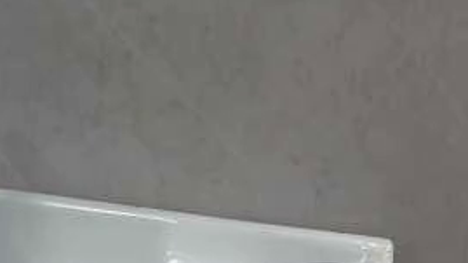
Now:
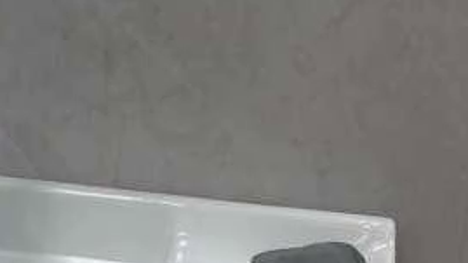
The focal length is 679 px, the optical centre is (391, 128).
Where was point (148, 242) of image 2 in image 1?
[139, 260]
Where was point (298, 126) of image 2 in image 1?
[295, 142]
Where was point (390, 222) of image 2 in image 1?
[388, 243]
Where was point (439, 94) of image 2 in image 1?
[441, 112]
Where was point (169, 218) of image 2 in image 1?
[161, 235]
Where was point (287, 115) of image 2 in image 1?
[285, 131]
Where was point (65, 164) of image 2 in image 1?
[55, 176]
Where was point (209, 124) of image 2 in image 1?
[204, 138]
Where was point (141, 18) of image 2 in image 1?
[137, 28]
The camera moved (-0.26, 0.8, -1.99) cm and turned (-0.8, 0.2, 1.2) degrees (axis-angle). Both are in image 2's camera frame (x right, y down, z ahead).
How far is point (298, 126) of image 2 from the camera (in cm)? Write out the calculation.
In image 1: (295, 142)
Lens distortion: small
Without the rotation = (295, 142) rotated by (0.8, -0.2, -1.2) degrees = (293, 135)
Shift in y = 135 − 126 = 9 px, too small to triangulate
Estimated depth ≈ 69.0 cm
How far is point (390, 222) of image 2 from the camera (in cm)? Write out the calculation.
In image 1: (388, 243)
Lens distortion: small
Without the rotation = (388, 243) rotated by (0.8, -0.2, -1.2) degrees = (388, 233)
Shift in y = 233 − 222 = 11 px
Pixels from centre = 233 − 128 = 105 px
Depth = (focal length × move down − pixels from centre × move ahead) ÷ shift = (679 × 0.8 − 105 × (-1.99)) ÷ 11 = (543.2 − (-208.95)) ÷ 11 = 752.15 ÷ 11 = 68.4 cm
